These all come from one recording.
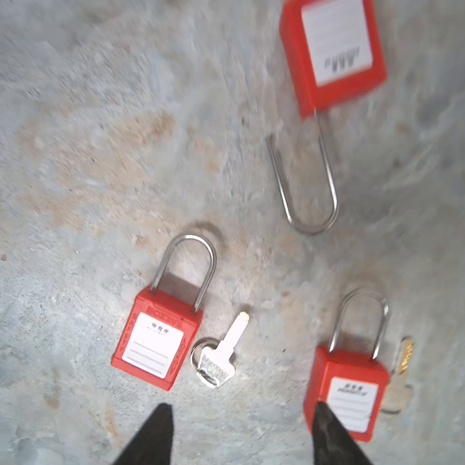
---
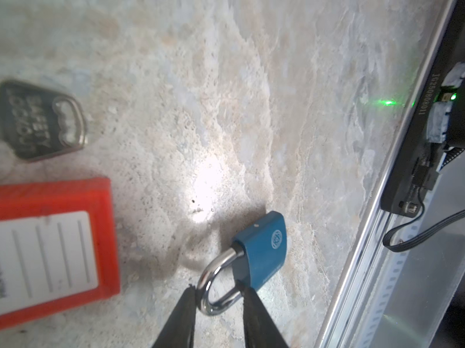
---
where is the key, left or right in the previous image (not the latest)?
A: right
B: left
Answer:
A
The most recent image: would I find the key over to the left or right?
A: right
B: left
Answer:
B
